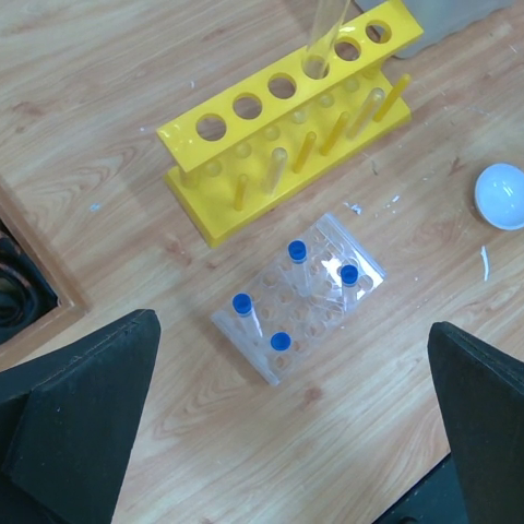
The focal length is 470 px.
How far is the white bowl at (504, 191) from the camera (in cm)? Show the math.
Physical span: about 6.4 cm
Edges: (506, 164), (506, 229)
Span in the image = 229 - 164 = 65 px
Depth = focal length * physical span / span in the image = 470 * 6.4 / 65 = 46.3 cm
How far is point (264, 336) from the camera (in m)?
0.39
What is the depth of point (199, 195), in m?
0.41
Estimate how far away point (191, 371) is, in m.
0.39
